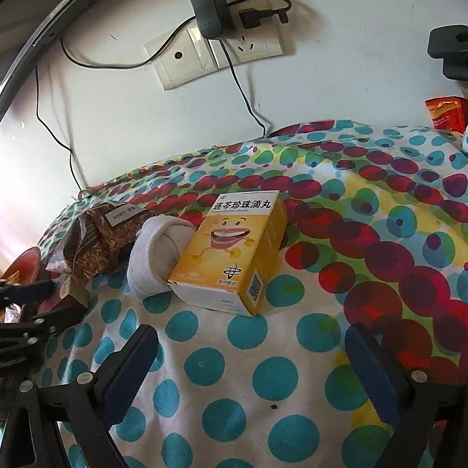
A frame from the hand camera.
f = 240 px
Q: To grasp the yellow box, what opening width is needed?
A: 5.7 centimeters.
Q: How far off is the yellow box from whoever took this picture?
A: 13.0 centimeters.
